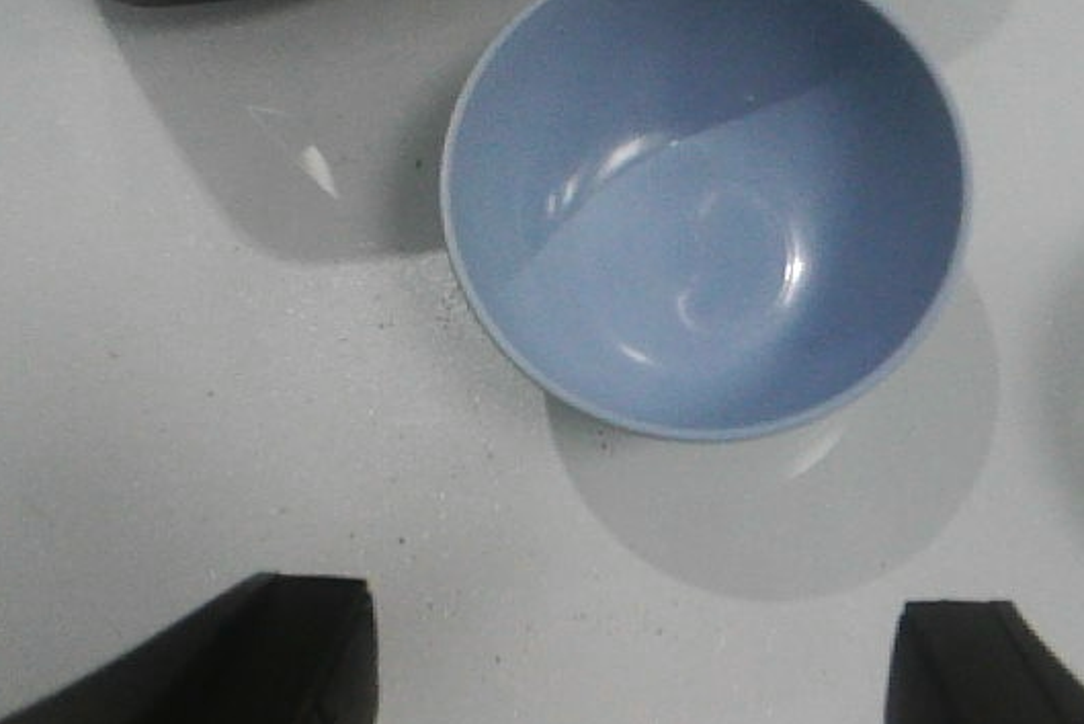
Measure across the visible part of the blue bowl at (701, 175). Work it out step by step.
Physical size ≈ 13.2 cm
Edges: (443, 209), (962, 209)
Apparent size = 962 - 443 = 519 px
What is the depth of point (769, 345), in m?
0.306
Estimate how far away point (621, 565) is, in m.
0.295
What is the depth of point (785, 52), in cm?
29.6
